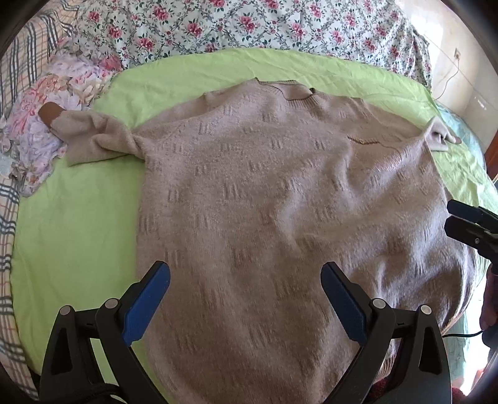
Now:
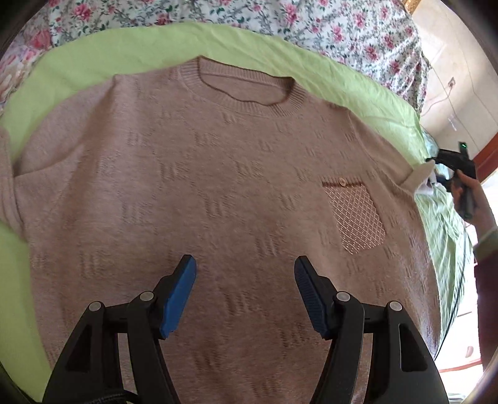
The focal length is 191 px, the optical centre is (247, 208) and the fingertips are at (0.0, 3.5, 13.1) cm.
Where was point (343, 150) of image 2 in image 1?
[361, 124]
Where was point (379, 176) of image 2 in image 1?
[392, 139]
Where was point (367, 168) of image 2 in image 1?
[382, 133]
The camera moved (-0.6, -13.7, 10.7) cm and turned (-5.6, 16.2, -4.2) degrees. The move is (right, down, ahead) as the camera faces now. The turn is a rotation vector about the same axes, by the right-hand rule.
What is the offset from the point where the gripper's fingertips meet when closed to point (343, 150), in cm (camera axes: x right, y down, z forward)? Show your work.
Same point in image 1: (361, 124)
Lens distortion: too large to triangulate
Depth by eye ≈ 25.9 cm
Right of the camera ≈ 14.8 cm
Down from the camera ≈ -9.0 cm
From the fingertips = (right, down, depth) − fingertips = (14.8, -9.0, 25.9) − (0.0, 3.5, 13.1) = (14.8, -12.5, 12.8) cm
If I closed now, would that point be between the fingertips? no
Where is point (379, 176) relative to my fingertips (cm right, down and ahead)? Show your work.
Same point in image 1: (392, 139)
Lens distortion: too large to triangulate
Depth by eye ≈ 25.6 cm
Right of the camera ≈ 21.7 cm
Down from the camera ≈ -5.3 cm
From the fingertips = (right, down, depth) − fingertips = (21.7, -5.3, 25.6) − (0.0, 3.5, 13.1) = (21.7, -8.8, 12.5) cm
If I closed now, would that point be between the fingertips? no
